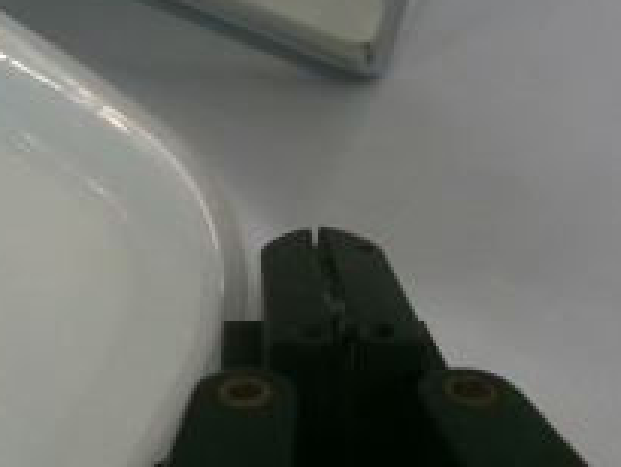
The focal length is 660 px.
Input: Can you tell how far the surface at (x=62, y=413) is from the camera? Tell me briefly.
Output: The surface at (x=62, y=413) has a depth from the camera of 15 cm.
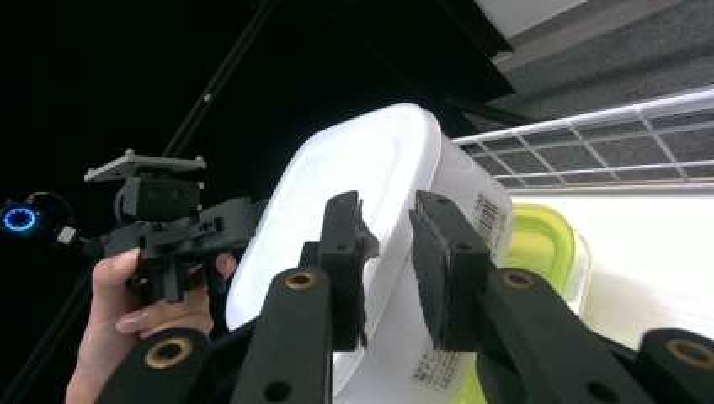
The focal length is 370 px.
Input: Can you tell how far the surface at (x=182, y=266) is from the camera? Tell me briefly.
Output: The surface at (x=182, y=266) has a depth from the camera of 23 cm.
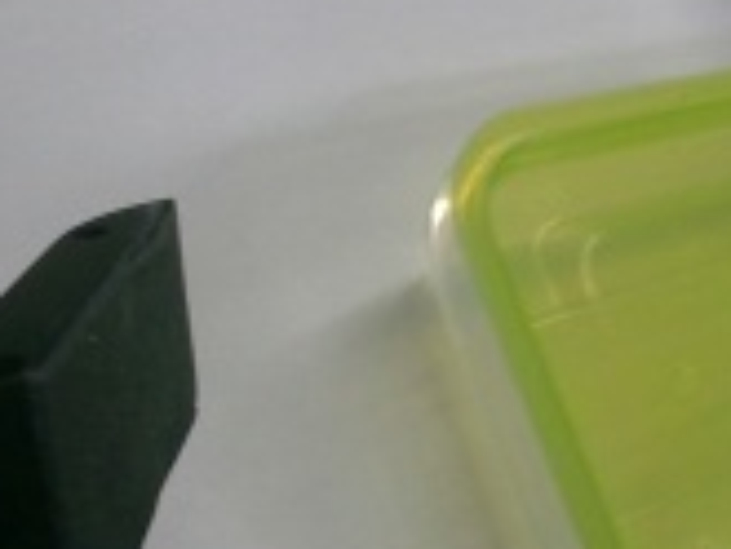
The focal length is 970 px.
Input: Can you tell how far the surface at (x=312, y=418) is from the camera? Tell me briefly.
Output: The surface at (x=312, y=418) has a depth from the camera of 19 cm.
